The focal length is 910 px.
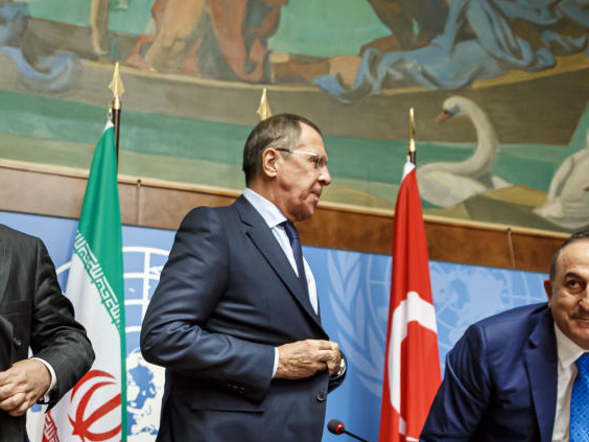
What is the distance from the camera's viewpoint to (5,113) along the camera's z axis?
4.84m

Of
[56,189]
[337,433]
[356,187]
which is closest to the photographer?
[337,433]

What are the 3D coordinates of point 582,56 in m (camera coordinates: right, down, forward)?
(2.05, -1.17, 6.71)

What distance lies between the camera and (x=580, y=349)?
274cm

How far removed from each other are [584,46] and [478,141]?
1.26 metres

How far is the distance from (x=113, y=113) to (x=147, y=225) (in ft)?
2.37

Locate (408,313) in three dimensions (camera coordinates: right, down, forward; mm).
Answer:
(609, 498, 4941)

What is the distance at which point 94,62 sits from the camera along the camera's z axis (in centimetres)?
515

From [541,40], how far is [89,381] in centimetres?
426

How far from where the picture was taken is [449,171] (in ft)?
19.8

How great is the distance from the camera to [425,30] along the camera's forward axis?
623 centimetres

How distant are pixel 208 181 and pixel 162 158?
30 cm

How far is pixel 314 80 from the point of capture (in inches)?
227

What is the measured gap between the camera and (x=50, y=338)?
2.50m

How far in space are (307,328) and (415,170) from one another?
2.85 meters

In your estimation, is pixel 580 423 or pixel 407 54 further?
pixel 407 54

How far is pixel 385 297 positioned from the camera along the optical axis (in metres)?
5.49

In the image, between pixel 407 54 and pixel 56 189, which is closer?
pixel 56 189

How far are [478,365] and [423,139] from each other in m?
3.46

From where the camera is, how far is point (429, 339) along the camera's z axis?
491 cm

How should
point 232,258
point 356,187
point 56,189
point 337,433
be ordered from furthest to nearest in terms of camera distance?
point 356,187, point 56,189, point 232,258, point 337,433

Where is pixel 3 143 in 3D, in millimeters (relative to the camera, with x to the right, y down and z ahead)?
(-1562, -416, 4795)

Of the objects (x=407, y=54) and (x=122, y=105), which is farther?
(x=407, y=54)
